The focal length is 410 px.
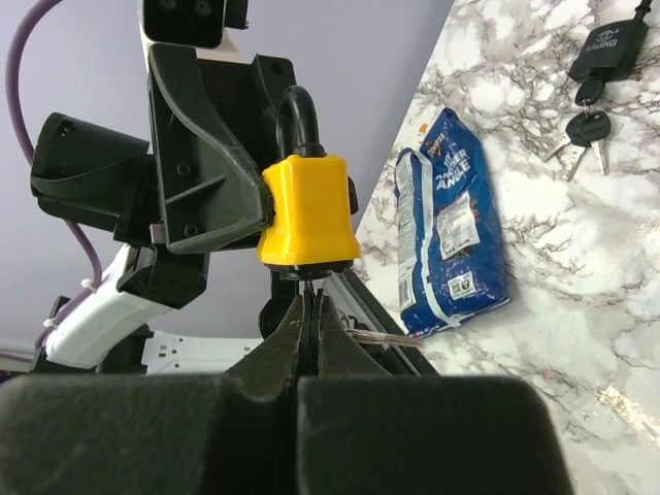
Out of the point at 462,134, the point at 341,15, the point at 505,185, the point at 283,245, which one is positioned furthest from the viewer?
the point at 341,15

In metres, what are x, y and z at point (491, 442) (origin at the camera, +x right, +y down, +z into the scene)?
(0.012, 0.015, 0.031)

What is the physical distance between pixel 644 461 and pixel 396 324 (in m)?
0.345

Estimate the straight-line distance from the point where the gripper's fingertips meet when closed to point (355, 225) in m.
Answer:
0.682

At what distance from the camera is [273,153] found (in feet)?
0.647

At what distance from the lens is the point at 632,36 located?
0.369 metres

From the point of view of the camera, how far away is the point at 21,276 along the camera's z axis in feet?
2.229

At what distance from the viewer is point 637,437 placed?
0.312 metres

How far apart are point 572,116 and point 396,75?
1.250ft

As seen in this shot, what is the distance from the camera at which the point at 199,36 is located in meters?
0.222

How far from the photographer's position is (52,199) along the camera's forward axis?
0.253 meters

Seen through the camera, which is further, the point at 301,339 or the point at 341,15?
the point at 341,15

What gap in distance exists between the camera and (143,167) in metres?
0.261

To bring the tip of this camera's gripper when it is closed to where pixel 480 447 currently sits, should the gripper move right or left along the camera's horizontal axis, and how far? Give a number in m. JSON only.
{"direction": "right", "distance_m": 0.017}

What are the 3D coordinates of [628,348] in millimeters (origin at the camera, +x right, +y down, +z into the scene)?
(245, 81, 331)

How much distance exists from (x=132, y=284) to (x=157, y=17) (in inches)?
7.86

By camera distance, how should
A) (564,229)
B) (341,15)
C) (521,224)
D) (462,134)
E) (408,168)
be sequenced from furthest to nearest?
(341,15)
(408,168)
(462,134)
(521,224)
(564,229)

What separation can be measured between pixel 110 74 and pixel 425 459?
2.365 ft

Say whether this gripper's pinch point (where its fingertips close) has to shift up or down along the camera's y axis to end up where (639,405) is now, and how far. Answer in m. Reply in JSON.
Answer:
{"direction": "down", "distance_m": 0.103}

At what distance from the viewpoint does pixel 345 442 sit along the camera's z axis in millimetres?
31

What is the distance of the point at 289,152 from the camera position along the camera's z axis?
0.153 m

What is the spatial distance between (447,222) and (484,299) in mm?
122

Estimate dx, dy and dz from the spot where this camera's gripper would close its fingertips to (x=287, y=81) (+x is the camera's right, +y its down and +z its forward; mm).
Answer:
(-18, -109, 66)

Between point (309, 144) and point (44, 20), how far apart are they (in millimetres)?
639

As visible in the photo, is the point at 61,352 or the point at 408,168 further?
the point at 408,168

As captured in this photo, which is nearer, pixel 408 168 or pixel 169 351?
pixel 169 351

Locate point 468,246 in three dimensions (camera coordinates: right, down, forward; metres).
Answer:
(0.155, -0.003, 0.460)
